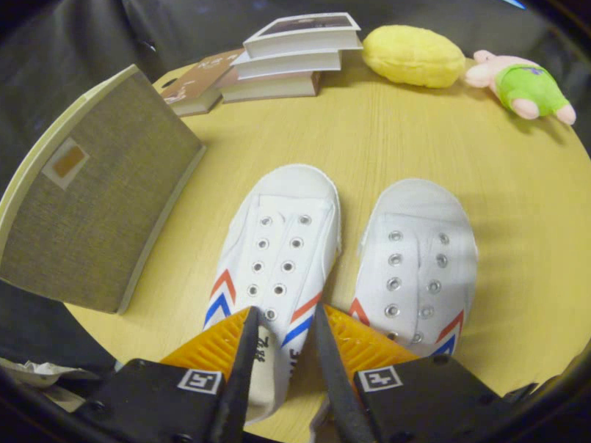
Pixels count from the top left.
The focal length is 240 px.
Query: need distance the spot at pixel x=244, y=148 to the storage box at x=100, y=193
Report lengths in cm. It may not be in the frame, in which case answer N/A.
Result: 19.3
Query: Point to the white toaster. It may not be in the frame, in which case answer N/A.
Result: N/A
Query: Give a pixel on a desk, and its distance along the optical axis in cm. It may not be in the frame, in which case answer N/A.
Result: x=477, y=188, 20.3 cm
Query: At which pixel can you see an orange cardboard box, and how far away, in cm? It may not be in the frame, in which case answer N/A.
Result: N/A
